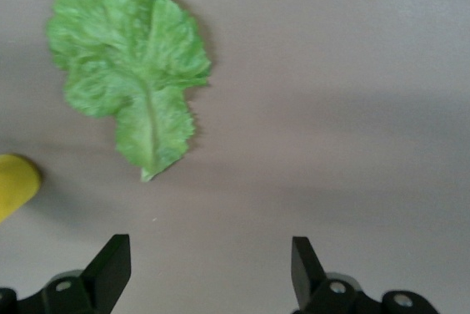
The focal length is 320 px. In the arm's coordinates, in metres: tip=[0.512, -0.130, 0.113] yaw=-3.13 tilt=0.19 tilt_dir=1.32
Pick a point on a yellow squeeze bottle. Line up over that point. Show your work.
Yellow squeeze bottle: pixel (2, 183)
Going straight down, the gripper lands at: (227, 158)
Error right in the image ≈ -0.178 m
Error up in the image ≈ -0.008 m
Image right, in the arm's axes = (cos(yaw), sin(yaw)) = (cos(-3.13), sin(-3.13)) = (-1.000, -0.012)
Image up, in the arm's axes = (-sin(yaw), cos(yaw)) = (0.012, -1.000)
Move = error right · image right + error up · image up = -0.178 · (-1.000, -0.012) + (-0.008) · (0.012, -1.000) = (0.178, 0.010) m
New position = tip + move = (0.512, -0.130) + (0.178, 0.010) = (0.690, -0.120) m
Distance to move = √(0.178² + 0.010²) = 0.178 m
Lined up before moving (within 0.02 m)? 0.178 ≥ 0.02, so no
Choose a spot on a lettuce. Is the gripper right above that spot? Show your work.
Lettuce: pixel (127, 47)
Going straight down, the gripper lands at: (227, 158)
Error right in the image ≈ -0.073 m
Error up in the image ≈ 0.094 m
Image right, in the arm's axes = (cos(yaw), sin(yaw)) = (cos(-3.13), sin(-3.13)) = (-1.000, -0.012)
Image up, in the arm's axes = (-sin(yaw), cos(yaw)) = (0.012, -1.000)
Move = error right · image right + error up · image up = -0.073 · (-1.000, -0.012) + 0.094 · (0.012, -1.000) = (0.074, -0.093) m
New position = tip + move = (0.512, -0.130) + (0.074, -0.093) = (0.586, -0.223) m
Distance to move = √(0.074² + (-0.093)²) = 0.119 m
Lined up (within 0.02 m)? 0.119 ≥ 0.02, so no
